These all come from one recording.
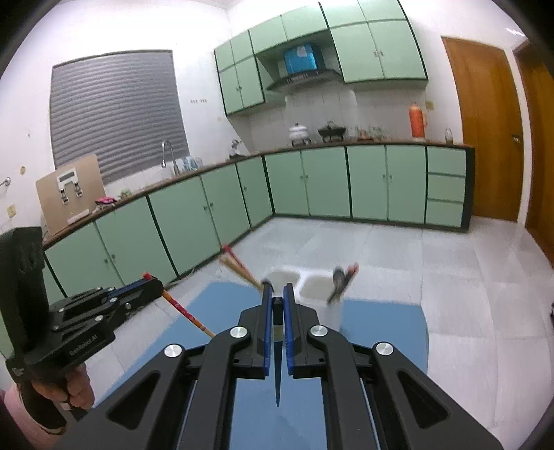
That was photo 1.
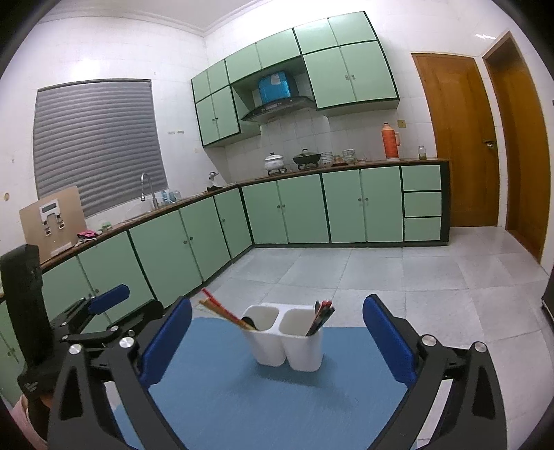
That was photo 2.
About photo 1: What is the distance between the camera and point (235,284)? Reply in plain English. I'd say 2.0ft.
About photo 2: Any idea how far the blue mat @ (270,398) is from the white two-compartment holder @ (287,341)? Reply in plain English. Roughly 0.4ft.
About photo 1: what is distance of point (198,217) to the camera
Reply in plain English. Depth: 5.5ft.
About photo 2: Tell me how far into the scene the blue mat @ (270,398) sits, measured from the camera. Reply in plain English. It's about 1.0ft away.
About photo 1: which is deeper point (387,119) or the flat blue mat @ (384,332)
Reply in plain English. I think point (387,119).
